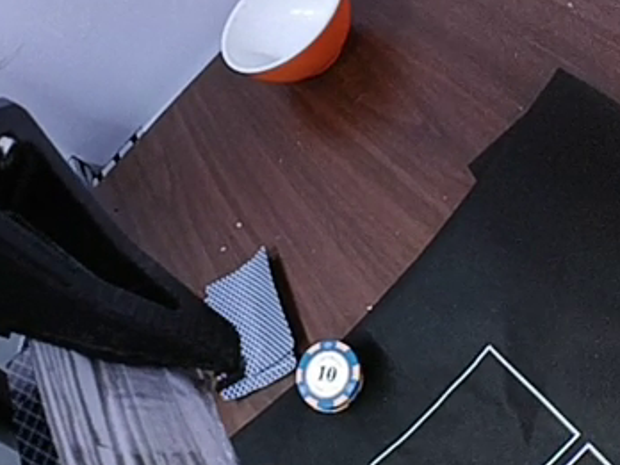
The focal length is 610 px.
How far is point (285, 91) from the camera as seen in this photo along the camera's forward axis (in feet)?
1.654

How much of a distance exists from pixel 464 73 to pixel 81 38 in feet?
1.311

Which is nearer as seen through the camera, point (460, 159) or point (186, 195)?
point (460, 159)

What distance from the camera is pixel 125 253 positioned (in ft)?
0.401

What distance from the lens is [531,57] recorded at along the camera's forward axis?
38.3 centimetres

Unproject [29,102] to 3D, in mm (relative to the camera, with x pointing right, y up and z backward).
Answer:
(-305, 141, -601)

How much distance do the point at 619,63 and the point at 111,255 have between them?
0.344m

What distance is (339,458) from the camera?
13.41 inches

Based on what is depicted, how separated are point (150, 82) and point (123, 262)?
1.878 feet

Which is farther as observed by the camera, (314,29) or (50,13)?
(50,13)

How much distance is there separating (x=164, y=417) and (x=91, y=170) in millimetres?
646

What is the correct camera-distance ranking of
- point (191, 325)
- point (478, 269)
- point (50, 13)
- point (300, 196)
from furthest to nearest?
point (50, 13) → point (300, 196) → point (478, 269) → point (191, 325)

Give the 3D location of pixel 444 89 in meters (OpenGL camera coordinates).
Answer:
(0.096, 0.099, -0.413)

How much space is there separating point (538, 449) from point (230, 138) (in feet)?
1.178

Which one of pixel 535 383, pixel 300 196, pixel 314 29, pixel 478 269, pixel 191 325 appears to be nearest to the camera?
pixel 191 325

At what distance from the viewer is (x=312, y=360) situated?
35.0 cm

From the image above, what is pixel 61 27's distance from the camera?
56.3cm

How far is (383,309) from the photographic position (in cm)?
36.7

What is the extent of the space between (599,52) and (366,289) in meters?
0.218

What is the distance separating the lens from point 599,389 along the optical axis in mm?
279

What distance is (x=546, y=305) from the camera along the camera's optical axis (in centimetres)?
31.2

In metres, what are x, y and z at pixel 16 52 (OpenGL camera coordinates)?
(-0.303, 0.186, -0.557)

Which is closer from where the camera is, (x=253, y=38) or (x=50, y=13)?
(x=253, y=38)
